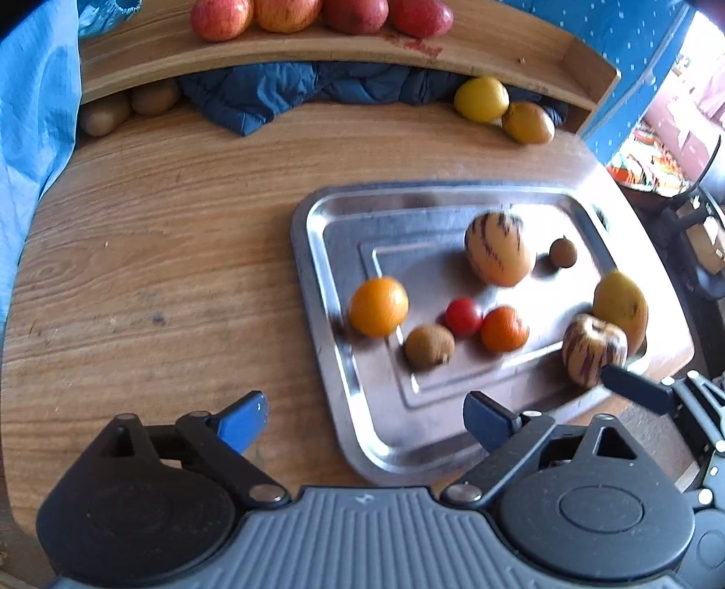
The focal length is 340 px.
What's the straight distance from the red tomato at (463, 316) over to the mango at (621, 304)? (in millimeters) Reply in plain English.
The Euclidean distance from the red tomato at (463, 316) to the mango at (621, 304) measures 140 mm.
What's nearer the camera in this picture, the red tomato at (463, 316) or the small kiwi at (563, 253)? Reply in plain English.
From the camera's viewpoint, the closer of the red tomato at (463, 316) and the small kiwi at (563, 253) is the red tomato.
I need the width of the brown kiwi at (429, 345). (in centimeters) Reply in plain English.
A grasp on the brown kiwi at (429, 345) requires a jaw opening of about 3.0 cm.
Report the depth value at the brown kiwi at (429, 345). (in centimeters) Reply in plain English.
Looking through the camera, the brown kiwi at (429, 345) is about 19.0 cm away.
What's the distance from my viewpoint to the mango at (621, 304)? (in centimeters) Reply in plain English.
The mango at (621, 304) is at a depth of 20.8 cm.
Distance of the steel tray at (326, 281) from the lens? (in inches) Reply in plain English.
The steel tray at (326, 281) appears at a camera distance of 8.4 in.
